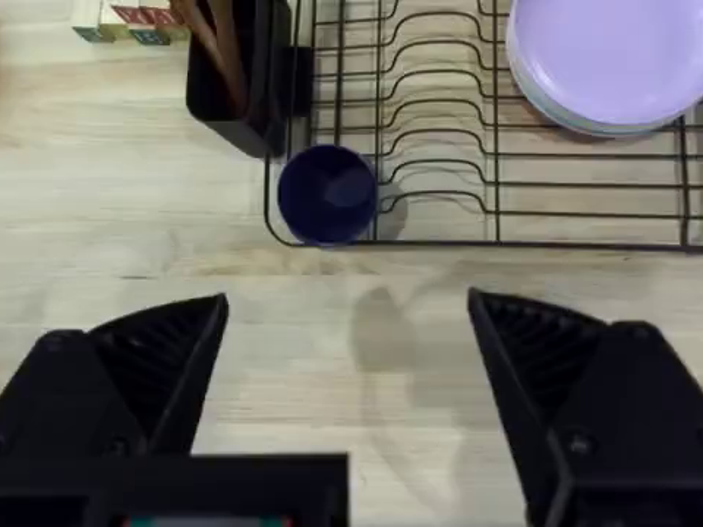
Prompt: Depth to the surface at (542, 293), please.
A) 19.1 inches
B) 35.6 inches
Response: A

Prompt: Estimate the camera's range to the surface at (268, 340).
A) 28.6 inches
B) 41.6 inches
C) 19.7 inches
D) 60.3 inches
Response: C

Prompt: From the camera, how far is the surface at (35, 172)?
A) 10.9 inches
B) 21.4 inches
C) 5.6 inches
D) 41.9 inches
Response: B

